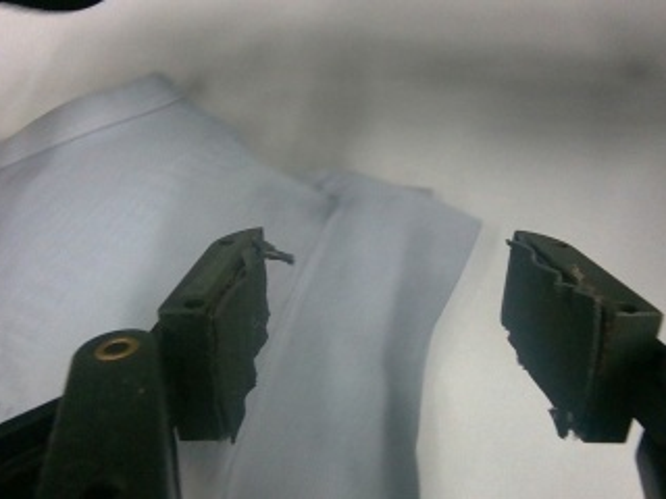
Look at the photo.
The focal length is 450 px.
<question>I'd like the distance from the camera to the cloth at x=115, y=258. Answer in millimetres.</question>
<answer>It's about 208 mm away.</answer>
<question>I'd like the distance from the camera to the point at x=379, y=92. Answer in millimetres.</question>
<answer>It's about 236 mm away.</answer>
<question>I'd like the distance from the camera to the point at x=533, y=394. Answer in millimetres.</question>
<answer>It's about 175 mm away.</answer>
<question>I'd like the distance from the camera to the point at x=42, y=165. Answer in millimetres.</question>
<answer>It's about 250 mm away.</answer>
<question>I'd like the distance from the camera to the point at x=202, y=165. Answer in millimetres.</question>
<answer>It's about 224 mm away.</answer>
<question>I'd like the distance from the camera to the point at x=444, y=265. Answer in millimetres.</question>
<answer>It's about 199 mm away.</answer>
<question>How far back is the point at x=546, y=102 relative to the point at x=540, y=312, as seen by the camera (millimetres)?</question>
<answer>The point at x=546, y=102 is 133 mm farther back.</answer>
